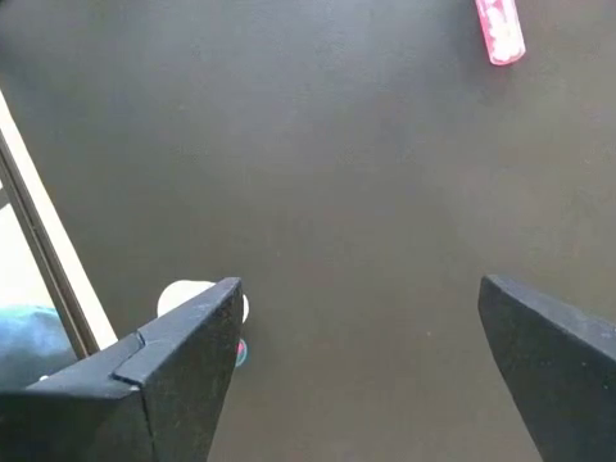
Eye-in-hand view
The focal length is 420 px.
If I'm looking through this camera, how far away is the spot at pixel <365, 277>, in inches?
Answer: 11.1
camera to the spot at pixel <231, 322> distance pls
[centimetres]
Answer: 9.4
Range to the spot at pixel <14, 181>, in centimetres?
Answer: 38.3
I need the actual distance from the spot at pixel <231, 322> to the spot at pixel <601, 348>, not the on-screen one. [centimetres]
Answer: 7.2
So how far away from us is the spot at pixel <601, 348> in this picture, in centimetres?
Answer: 6.6
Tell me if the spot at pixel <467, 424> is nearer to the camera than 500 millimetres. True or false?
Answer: true
